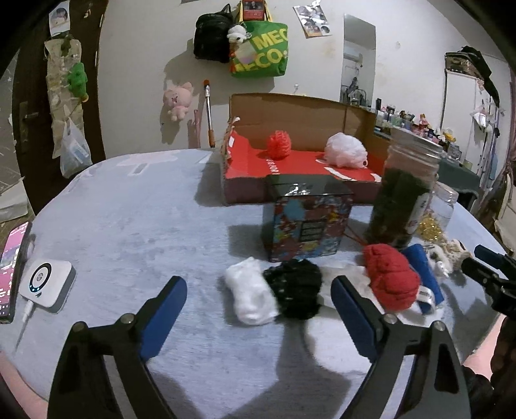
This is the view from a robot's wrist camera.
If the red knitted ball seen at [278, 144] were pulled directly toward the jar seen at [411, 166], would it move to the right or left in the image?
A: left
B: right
B

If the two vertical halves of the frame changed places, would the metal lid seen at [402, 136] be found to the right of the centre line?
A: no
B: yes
A

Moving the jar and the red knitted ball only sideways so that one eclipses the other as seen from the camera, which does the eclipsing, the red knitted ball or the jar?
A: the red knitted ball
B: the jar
B

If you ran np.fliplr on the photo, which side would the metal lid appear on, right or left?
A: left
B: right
A

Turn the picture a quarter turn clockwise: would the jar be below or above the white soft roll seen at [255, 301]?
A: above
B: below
B

